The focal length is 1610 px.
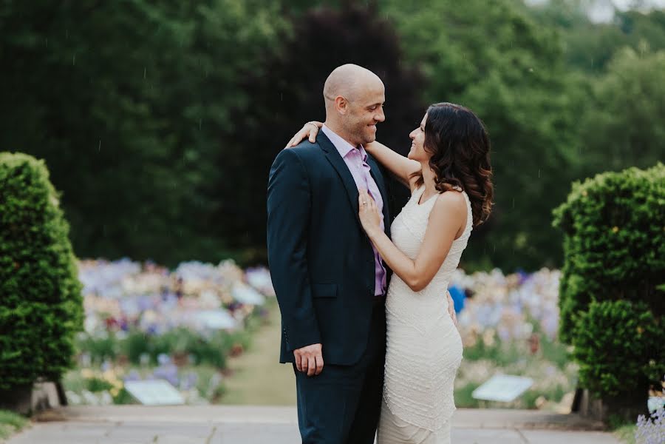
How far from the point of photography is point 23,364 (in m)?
10.1

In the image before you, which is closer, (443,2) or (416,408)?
(416,408)

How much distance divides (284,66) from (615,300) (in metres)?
28.6

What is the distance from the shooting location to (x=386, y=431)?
651cm

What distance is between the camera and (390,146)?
3406cm

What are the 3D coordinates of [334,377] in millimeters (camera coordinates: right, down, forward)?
(7, 589, 6134)

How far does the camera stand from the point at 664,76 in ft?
184

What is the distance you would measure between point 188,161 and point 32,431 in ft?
114

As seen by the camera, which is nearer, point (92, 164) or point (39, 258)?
point (39, 258)

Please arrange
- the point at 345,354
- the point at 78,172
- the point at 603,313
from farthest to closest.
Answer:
the point at 78,172 → the point at 603,313 → the point at 345,354

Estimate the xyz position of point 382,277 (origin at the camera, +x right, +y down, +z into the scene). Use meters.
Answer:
(0.20, 0.22, 6.55)

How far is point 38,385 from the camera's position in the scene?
10711mm

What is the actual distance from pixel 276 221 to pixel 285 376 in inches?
398

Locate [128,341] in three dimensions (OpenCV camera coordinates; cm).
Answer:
(-204, 119, 1609)

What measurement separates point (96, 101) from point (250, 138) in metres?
5.65

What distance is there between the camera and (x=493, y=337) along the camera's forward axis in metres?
16.8

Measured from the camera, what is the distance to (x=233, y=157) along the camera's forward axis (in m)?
38.4

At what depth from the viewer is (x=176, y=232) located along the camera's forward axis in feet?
146

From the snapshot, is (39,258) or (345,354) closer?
(345,354)

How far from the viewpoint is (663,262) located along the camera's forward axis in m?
9.65

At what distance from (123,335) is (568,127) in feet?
121

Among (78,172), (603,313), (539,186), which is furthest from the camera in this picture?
(539,186)

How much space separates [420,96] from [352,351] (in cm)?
3285
